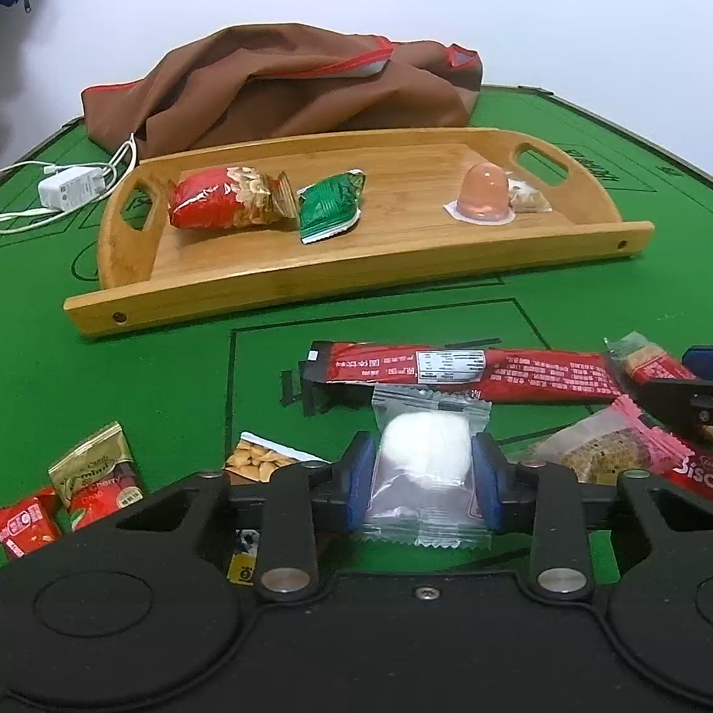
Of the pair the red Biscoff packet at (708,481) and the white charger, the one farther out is the white charger.
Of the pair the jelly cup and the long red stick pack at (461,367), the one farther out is the jelly cup.
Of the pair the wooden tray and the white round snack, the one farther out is the wooden tray.
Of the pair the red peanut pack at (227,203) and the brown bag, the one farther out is the brown bag.
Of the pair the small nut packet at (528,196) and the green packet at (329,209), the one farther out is the small nut packet.
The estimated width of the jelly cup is 4 cm.
